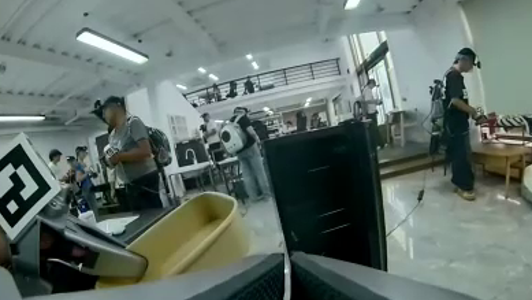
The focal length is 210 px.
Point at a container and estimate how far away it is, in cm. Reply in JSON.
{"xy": [175, 230], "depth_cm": 23.5}
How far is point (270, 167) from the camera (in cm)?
77.5
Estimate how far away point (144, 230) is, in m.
0.952
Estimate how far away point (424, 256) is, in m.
1.254
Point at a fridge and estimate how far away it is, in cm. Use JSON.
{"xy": [328, 186], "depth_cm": 88.0}
